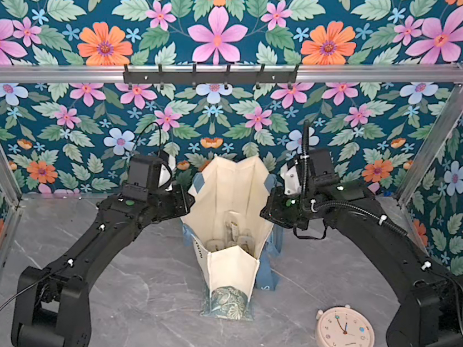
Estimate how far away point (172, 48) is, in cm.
91.9
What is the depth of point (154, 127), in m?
1.095
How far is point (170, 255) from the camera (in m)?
1.098
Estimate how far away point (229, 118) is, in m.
1.067
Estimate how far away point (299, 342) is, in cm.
94.2
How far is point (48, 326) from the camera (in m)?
0.556
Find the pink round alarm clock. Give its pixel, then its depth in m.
(345, 333), 0.922 m
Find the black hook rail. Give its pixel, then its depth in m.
(181, 77), 0.939 m
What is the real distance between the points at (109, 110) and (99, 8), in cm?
25.2
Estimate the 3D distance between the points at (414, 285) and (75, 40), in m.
0.824
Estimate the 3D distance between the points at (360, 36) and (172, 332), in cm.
78.8
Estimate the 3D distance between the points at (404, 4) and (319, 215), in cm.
52.2
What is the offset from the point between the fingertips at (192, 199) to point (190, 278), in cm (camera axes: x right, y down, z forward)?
-0.5, 19.6, 10.5
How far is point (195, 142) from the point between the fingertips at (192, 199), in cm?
24.8
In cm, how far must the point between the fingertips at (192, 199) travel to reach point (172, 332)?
31.8
